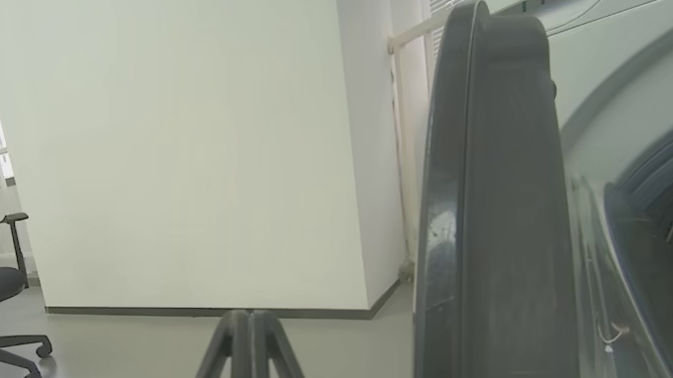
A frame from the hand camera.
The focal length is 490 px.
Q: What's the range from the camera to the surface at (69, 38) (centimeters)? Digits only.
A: 216.7
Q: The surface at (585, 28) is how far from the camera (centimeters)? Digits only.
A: 48.3
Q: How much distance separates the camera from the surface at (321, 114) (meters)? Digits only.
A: 1.862
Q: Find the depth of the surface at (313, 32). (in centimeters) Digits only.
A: 184.1
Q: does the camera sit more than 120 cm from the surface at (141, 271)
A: Yes.
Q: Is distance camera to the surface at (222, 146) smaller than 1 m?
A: No.
